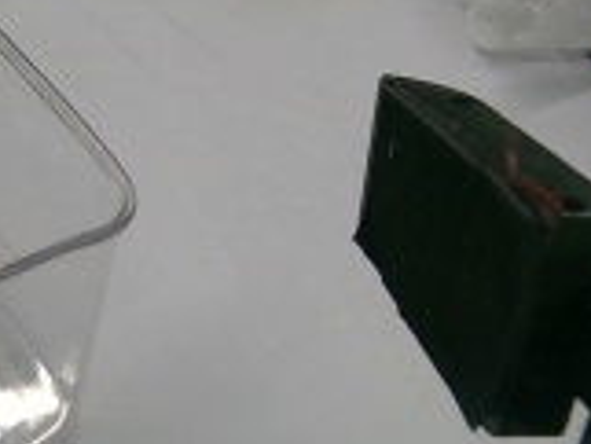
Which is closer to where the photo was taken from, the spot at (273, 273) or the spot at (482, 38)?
The spot at (273, 273).
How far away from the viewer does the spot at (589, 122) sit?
About 35.6 centimeters.
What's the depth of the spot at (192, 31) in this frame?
About 32.1 centimeters.
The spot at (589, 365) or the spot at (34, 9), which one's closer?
The spot at (589, 365).
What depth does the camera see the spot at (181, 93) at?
About 29.1 centimeters.
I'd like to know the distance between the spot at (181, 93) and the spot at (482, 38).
About 15.2 centimeters.
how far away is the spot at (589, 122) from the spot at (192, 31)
About 16.7 centimeters.
